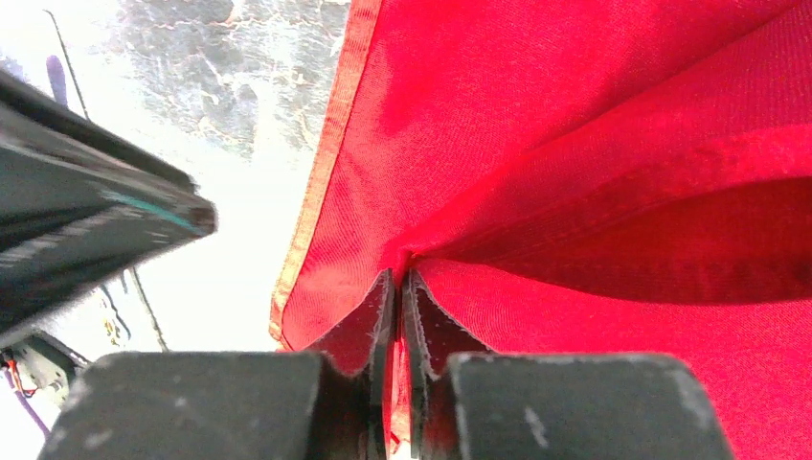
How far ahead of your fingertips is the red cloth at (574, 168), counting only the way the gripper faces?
0.7 in.

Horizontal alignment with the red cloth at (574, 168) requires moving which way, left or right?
Right.

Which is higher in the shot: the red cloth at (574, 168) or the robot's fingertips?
The red cloth at (574, 168).

